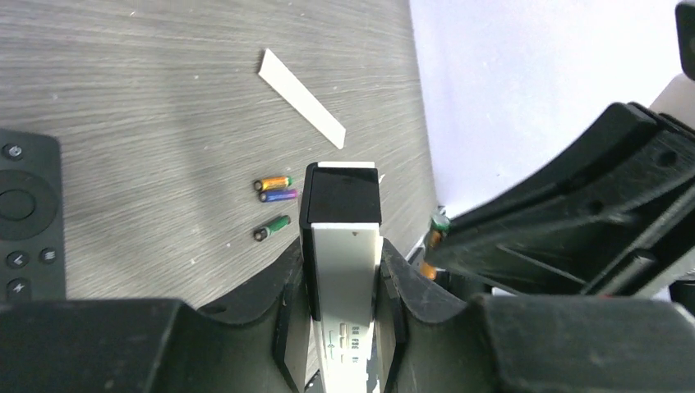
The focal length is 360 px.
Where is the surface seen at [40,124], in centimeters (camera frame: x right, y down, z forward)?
(-15.9, -3.7, 18.2)

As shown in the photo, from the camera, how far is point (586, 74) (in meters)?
0.653

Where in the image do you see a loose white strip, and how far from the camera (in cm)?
(301, 98), 38.0 cm

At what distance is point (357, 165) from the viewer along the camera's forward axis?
0.113 metres

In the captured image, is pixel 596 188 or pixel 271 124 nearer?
pixel 596 188

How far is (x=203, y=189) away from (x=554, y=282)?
0.239 meters

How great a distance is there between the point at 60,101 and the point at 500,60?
724 mm

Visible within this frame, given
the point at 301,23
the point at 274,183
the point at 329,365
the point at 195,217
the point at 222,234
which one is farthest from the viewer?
the point at 301,23

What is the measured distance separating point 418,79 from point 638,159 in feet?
2.109

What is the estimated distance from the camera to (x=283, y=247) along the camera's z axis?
34.2 cm

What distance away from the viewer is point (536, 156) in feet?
2.385

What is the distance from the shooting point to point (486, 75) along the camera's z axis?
721 mm

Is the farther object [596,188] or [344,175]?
[596,188]

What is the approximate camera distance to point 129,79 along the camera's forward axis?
22.3cm

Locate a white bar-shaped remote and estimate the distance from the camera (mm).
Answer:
[348, 262], 107 mm

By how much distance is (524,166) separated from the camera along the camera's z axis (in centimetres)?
74.3

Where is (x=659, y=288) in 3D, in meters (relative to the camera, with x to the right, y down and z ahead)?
(0.148, 0.044, 0.166)

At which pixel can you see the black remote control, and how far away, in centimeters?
(24, 221), 16.3 centimeters

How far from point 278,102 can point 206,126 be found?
0.312 ft

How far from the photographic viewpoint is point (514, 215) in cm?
17.9
